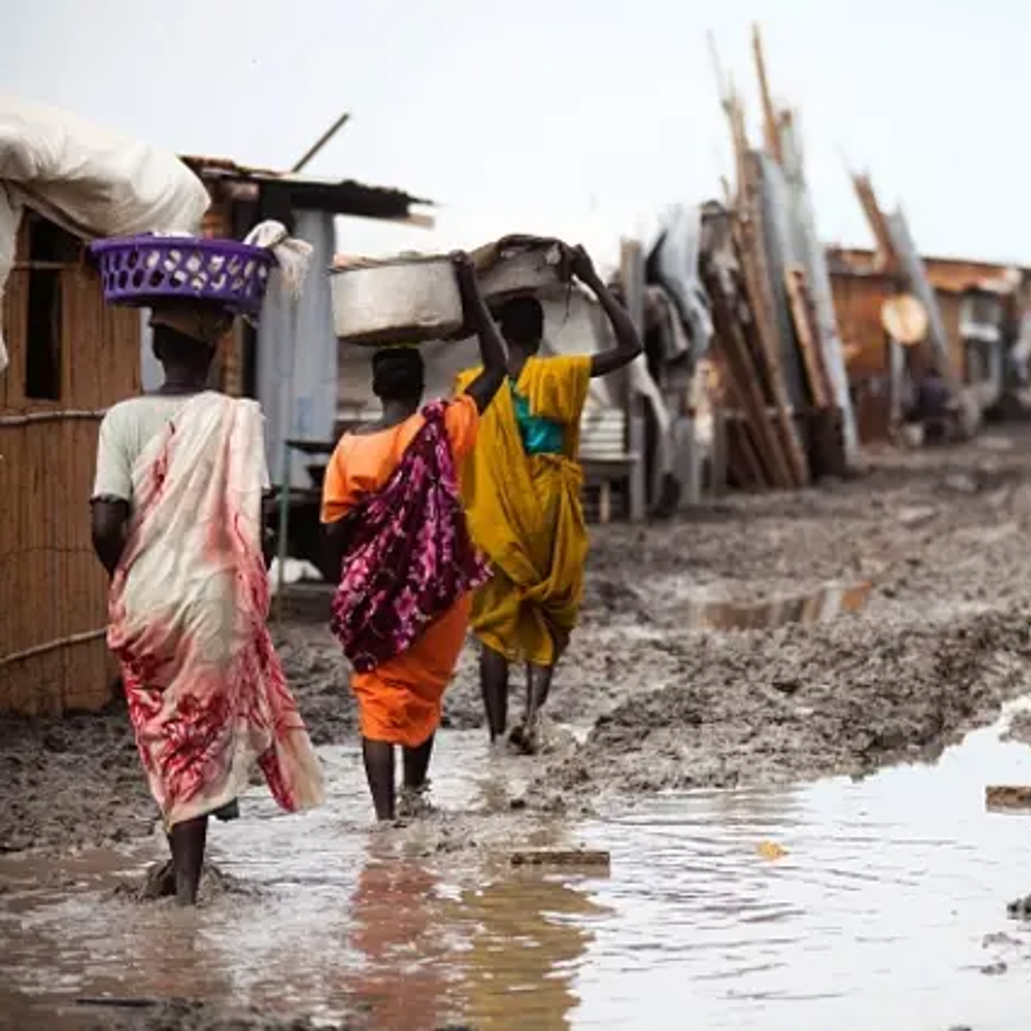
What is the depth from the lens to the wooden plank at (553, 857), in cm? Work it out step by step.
Edges: (509, 857), (610, 857)
Real span across the line of sight ≈ 29.8 cm
Span in the image = 610 - 509 = 101 px
Focal length ≈ 4600 px
Distance = focal length * real span / span in the image = 4600 * 29.8 / 101 = 1357.2 cm
